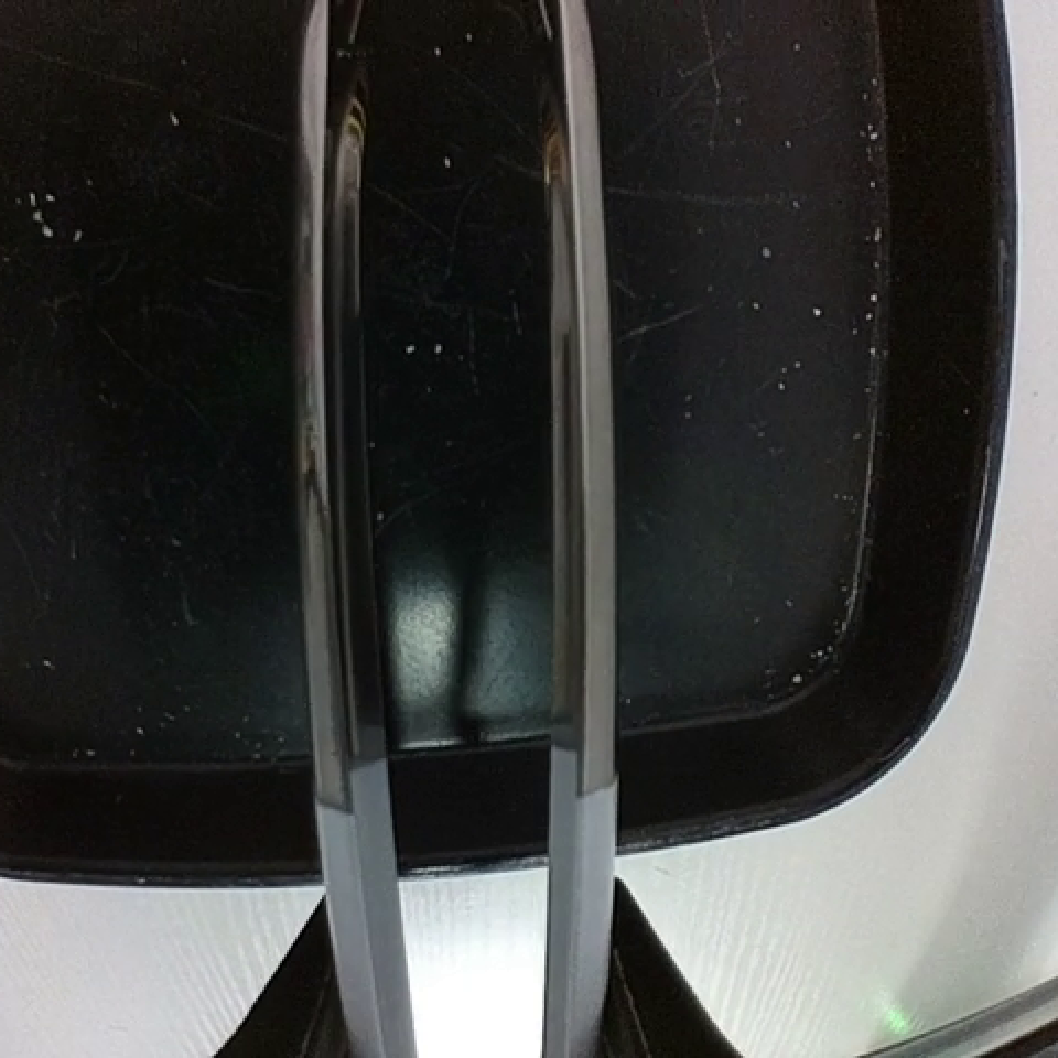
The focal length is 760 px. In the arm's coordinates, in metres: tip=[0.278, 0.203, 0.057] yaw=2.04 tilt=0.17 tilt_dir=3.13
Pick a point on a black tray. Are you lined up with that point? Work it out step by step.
Black tray: pixel (45, 541)
Going straight down, the gripper lands at: (453, 696)
Error right in the picture ~ -0.080 m
Error up in the picture ~ 0.037 m
Picture right, in the arm's axes = (cos(yaw), sin(yaw)) = (cos(2.04), sin(2.04)) = (-0.452, 0.892)
Picture up, in the arm's axes = (-sin(yaw), cos(yaw)) = (-0.892, -0.452)
Move = error right * picture right + error up * picture up = -0.080 * (-0.452, 0.892) + 0.037 * (-0.892, -0.452) = (0.003, -0.088) m
New position = tip + move = (0.278, 0.203) + (0.003, -0.088) = (0.281, 0.115) m
Distance to move = sqrt(0.003**2 + (-0.088)**2) = 0.088 m
Lined up (within 0.02 m)? 0.088 >= 0.02, so no
